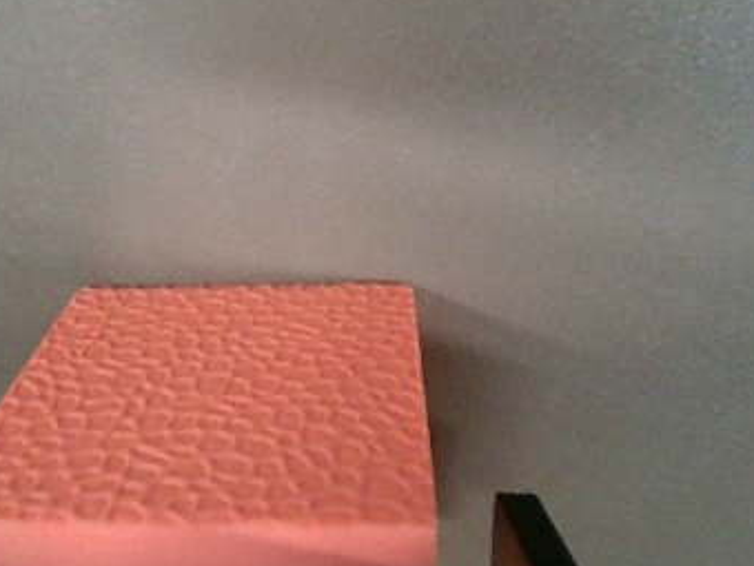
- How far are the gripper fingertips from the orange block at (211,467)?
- 0.066 meters
